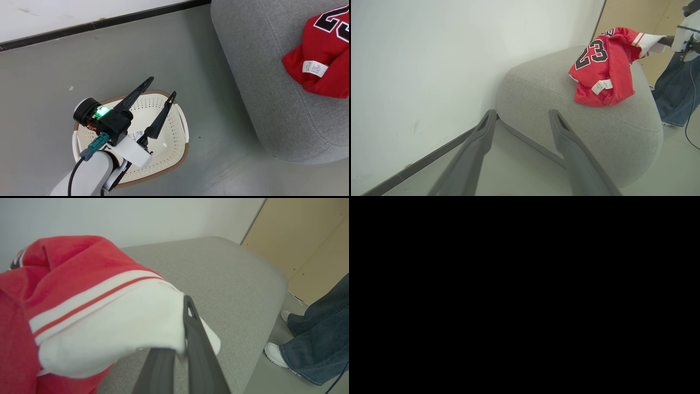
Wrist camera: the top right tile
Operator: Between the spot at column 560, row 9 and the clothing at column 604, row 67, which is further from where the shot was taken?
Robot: spot at column 560, row 9
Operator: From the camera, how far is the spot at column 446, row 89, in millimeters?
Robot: 425
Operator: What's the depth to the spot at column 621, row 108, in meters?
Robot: 0.350
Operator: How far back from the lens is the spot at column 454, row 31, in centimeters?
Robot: 36.8
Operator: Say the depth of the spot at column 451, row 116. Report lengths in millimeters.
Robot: 486
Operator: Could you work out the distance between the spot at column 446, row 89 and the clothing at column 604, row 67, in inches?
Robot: 18.5
